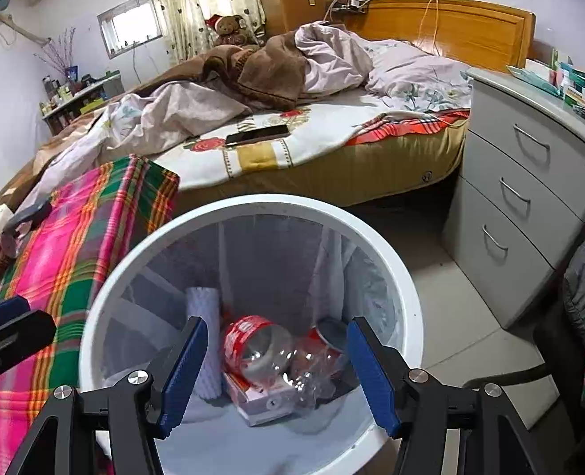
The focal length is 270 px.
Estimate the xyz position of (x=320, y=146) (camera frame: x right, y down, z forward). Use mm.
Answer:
(61, -197, 569)

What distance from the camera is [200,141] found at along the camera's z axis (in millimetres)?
678

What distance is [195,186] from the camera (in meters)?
0.54

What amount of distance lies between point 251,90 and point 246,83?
0.03 m

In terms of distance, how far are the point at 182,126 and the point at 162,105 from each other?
9.3 centimetres

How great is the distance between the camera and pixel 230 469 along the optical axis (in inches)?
4.70

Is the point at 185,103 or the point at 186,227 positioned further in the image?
the point at 185,103

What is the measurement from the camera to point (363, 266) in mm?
204

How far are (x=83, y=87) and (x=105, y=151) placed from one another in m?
2.04

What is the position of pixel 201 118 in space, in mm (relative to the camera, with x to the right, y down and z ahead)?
(-252, -343, 699)

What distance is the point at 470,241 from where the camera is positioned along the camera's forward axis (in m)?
0.66

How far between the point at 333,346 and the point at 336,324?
0.112 feet

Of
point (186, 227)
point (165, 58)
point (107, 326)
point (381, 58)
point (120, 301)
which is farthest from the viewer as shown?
point (165, 58)

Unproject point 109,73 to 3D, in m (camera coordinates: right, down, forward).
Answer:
(-1.634, -1.565, 1.774)

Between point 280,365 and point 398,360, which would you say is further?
point 280,365

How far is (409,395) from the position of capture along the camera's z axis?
2.59 inches

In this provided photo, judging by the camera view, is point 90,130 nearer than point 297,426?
No

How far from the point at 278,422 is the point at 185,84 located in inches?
33.05

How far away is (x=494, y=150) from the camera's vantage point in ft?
1.59

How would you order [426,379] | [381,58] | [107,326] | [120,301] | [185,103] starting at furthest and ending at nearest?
1. [381,58]
2. [185,103]
3. [120,301]
4. [107,326]
5. [426,379]

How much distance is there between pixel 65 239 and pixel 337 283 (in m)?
0.33

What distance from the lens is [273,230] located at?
249 mm

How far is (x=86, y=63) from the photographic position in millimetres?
1621
